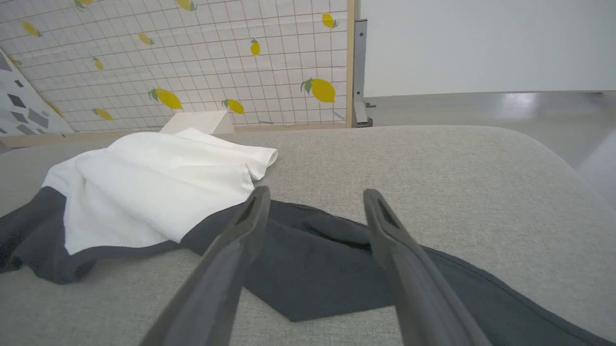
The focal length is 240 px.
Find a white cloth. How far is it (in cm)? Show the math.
Pixel: (144, 186)
Endpoints: (66, 200), (264, 172)
Span in the image = √((264 - 66)² + (200 - 172)²) = 200 px
Real span ≈ 22.7 cm
Distance = focal length · real span / span in the image = 240 · 22.7 / 200 = 27.2 cm
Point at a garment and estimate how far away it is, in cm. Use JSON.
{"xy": [315, 277], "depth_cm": 20.3}
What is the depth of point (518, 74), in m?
0.848
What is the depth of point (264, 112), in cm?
88.2
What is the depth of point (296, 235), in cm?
23.1
